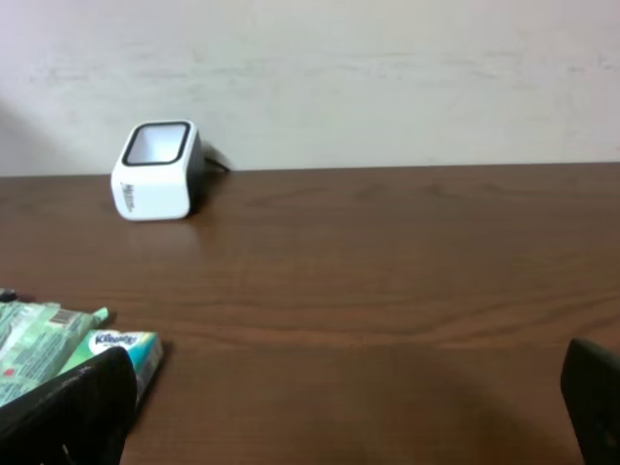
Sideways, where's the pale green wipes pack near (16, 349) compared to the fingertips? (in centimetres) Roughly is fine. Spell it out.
Twenty-two centimetres to the left
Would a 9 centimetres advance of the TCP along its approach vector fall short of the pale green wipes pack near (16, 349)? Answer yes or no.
Yes
